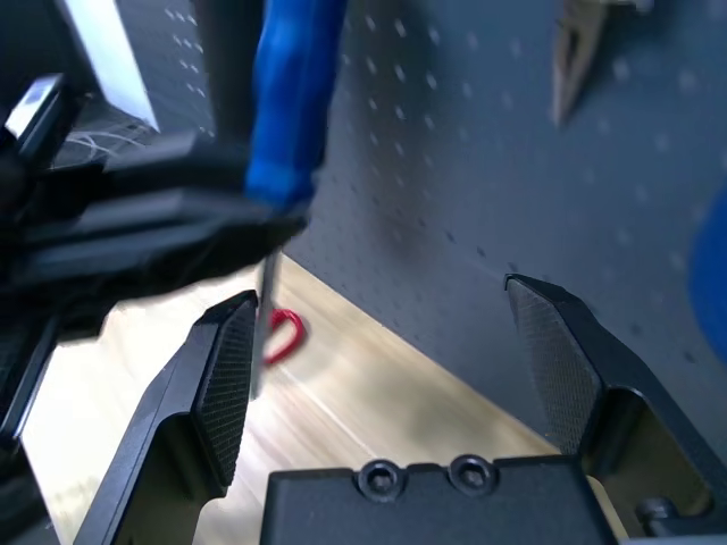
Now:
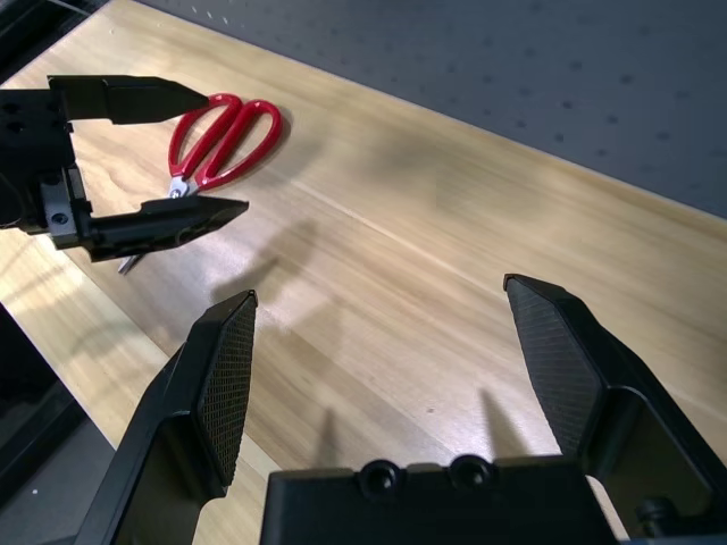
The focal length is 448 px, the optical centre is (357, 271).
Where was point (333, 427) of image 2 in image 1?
out of view
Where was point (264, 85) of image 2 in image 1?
[291, 296]
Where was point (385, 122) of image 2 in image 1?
[384, 351]
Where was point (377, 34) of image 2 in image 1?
[390, 291]
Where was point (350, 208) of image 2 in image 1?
[344, 422]
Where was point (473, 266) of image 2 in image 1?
hidden
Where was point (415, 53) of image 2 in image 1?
[416, 313]
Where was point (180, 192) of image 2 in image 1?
hidden
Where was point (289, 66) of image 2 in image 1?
[315, 284]
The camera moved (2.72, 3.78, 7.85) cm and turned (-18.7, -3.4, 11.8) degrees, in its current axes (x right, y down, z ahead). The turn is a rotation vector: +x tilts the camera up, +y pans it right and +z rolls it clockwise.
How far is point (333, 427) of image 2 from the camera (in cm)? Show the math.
Same point in image 1: out of view, so can't triangulate
Depth by eye ≈ 22.1 cm
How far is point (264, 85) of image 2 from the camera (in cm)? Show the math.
Same point in image 1: (291, 296)
Lens distortion: small
With the camera's turn undone = (291, 296) rotated by (18.7, 3.4, -11.8) degrees = (308, 159)
Parallax in y = 159 - 85 = 74 px
Pixels from centre = 159 - 271 = -112 px
Depth = (focal length * move down - pixels from centre * move ahead) / parallax = (448 * 3.78 - (-112) * 7.85) / 74 = (1693.44 - (-879.2)) / 74 = 2572.64 / 74 = 34.8 cm
